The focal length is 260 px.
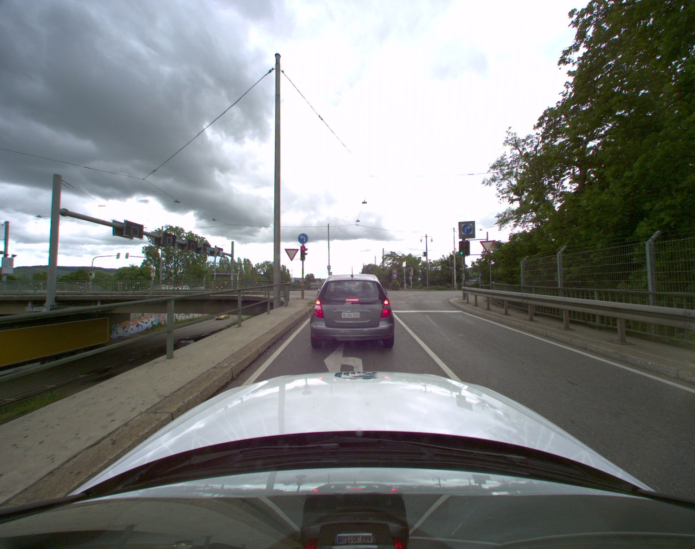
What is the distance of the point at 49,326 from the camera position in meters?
23.8

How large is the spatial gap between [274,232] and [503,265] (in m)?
13.5

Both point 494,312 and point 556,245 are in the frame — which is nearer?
point 494,312

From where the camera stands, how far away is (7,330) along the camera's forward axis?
68.3 feet

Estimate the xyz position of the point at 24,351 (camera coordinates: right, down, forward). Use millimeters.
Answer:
(-27623, 6537, 21919)

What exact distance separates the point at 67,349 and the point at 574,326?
38619mm

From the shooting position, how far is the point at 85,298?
665 inches

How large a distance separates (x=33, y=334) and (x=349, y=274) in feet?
107

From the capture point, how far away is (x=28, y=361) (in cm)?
2234

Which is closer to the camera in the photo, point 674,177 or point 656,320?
point 656,320

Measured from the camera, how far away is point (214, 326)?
156 ft

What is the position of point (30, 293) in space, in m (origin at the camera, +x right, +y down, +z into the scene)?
(-23.98, 1.50, 19.40)

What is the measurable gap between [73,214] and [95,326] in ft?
54.0

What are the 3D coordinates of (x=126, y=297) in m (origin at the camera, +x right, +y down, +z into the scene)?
(-14.66, 1.56, 16.86)

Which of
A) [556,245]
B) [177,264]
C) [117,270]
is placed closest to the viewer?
[556,245]

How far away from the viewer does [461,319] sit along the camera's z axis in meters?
8.89

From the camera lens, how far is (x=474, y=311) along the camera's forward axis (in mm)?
10423

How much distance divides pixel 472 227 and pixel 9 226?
6331 cm

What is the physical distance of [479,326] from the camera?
7.67m

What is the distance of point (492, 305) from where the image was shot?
39.0 ft

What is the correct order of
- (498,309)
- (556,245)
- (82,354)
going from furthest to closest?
(82,354), (556,245), (498,309)

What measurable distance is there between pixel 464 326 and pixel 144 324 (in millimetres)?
52276
